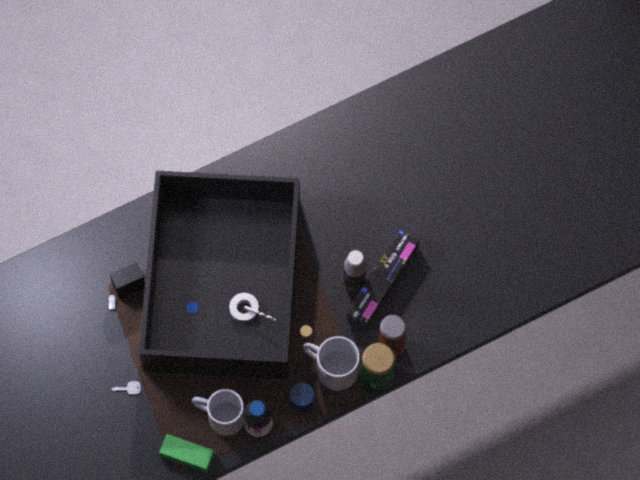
the can at (x=378, y=366) ↔ the bottle at (x=354, y=271) distance (meters):
0.21
estimated 3D distance, the block at (x=186, y=453) to the box at (x=127, y=280) (meters):
0.38
the point at (x=636, y=51) distance from viewpoint (meters):
4.95
measured depth of the block at (x=186, y=453) (meters):
4.61
the bottle at (x=354, y=271) vs the point at (x=141, y=181) nearer camera:
bottle at (x=354, y=271)
distance from camera to the box at (x=127, y=280) (meters):
4.70
